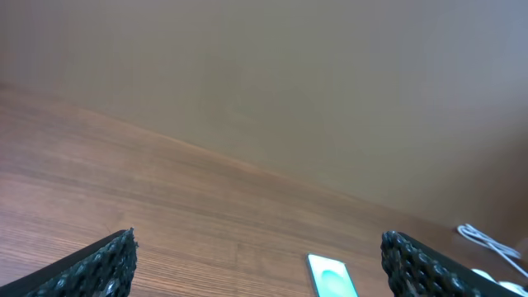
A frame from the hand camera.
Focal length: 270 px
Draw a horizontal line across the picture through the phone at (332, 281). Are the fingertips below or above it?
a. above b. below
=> a.
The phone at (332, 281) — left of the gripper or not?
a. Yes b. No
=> b.
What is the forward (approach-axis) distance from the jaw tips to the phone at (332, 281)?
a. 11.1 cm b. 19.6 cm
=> b.
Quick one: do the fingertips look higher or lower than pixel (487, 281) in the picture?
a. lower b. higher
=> b.
